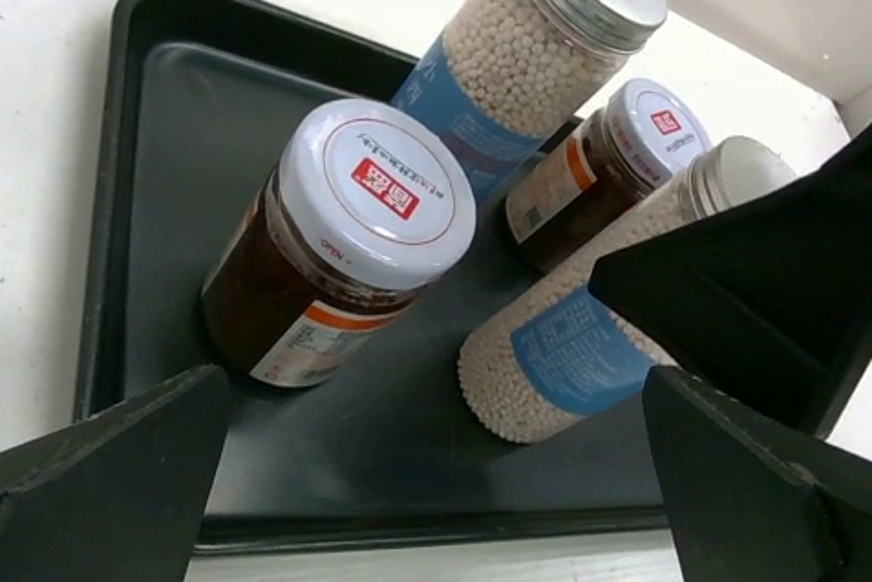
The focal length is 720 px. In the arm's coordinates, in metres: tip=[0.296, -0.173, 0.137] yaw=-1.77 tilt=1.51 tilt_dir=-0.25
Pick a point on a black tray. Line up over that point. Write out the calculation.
Black tray: at (373, 456)
Spot straight below the gripper: (240, 529)
Offset right in the image: about 0.049 m
Offset up in the image: about 0.037 m
Image right, in the arm's axes = (cos(yaw), sin(yaw)) = (cos(-1.77), sin(-1.77)) = (-0.198, -0.980)
Image up, in the arm's axes = (-sin(yaw), cos(yaw)) = (0.980, -0.198)
Move = offset right * image right + offset up * image up = 0.049 * (-0.198, -0.980) + 0.037 * (0.980, -0.198) = (0.027, -0.055) m
Target = tip + move = (0.296, -0.173) + (0.027, -0.055) = (0.323, -0.228) m
Distance to move = sqrt(0.027^2 + (-0.055)^2) = 0.061 m
Lined up to begin with (within 0.02 m)? 0.061 >= 0.02, so no
